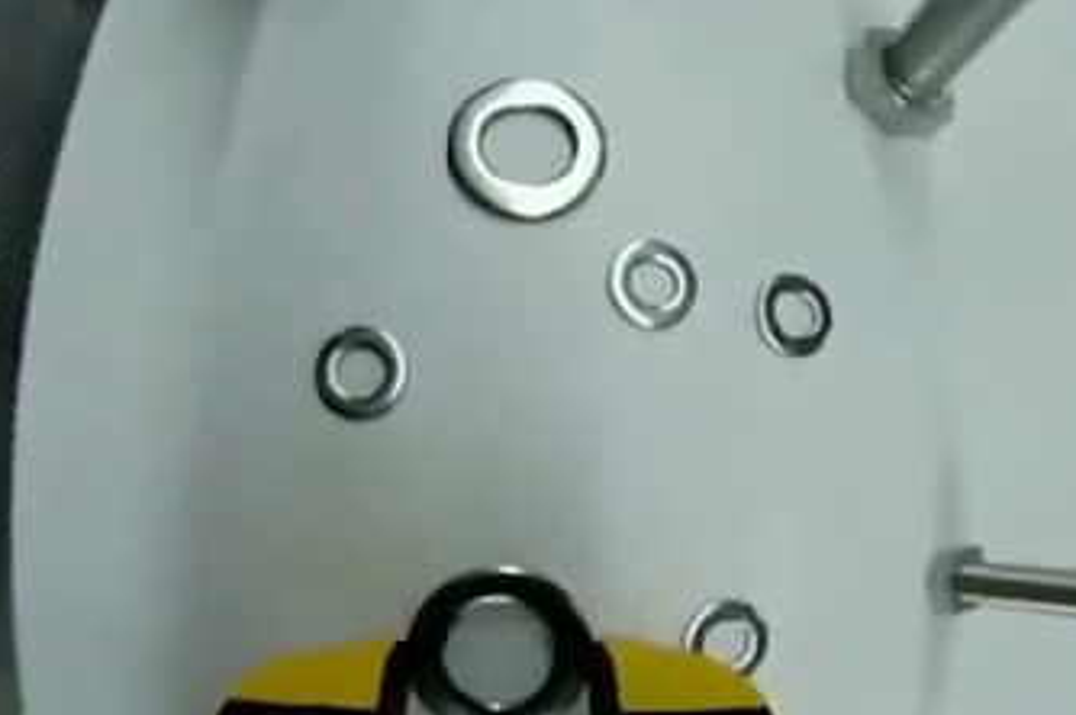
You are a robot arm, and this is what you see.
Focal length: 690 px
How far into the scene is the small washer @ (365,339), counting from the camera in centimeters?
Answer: The camera is separated from the small washer @ (365,339) by 14.2 cm.
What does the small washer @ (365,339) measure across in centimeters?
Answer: Side to side, the width of the small washer @ (365,339) is about 1.9 cm.
